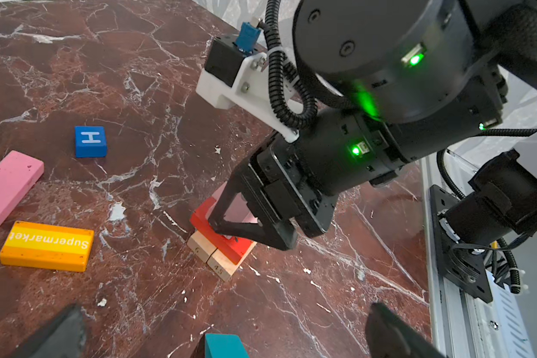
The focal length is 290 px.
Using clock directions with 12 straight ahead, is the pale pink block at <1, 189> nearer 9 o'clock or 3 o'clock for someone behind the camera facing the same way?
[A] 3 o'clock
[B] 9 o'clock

B

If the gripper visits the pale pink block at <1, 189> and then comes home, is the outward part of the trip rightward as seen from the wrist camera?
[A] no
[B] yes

A

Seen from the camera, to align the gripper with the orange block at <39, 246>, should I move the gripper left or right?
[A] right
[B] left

B

